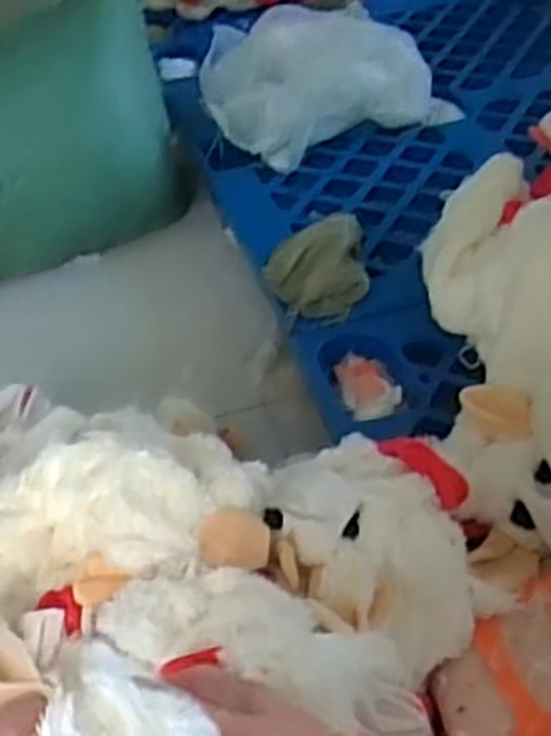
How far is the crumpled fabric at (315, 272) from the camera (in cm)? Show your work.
Edge pixels: (262, 273), (368, 274)
Physical span ≈ 16.1 cm
Apparent span = √((368 - 262)² + (274 - 273)²) = 106 px
Focal length ≈ 950 px
Depth = focal length · physical span / apparent span = 950 · 16.1 / 106 = 144.3 cm
